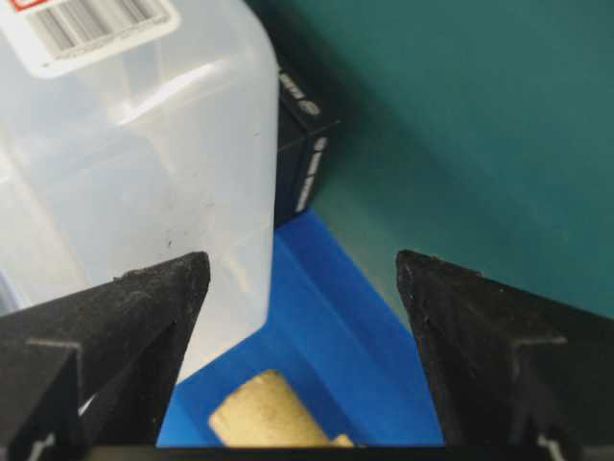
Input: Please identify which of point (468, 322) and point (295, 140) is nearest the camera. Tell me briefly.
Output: Point (468, 322) is closest.
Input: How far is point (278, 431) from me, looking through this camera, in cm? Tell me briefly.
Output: Looks like 27.6 centimeters.
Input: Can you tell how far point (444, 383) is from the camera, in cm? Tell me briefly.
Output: 12.5 centimeters.
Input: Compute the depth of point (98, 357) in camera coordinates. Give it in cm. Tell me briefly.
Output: 9.8 centimeters.
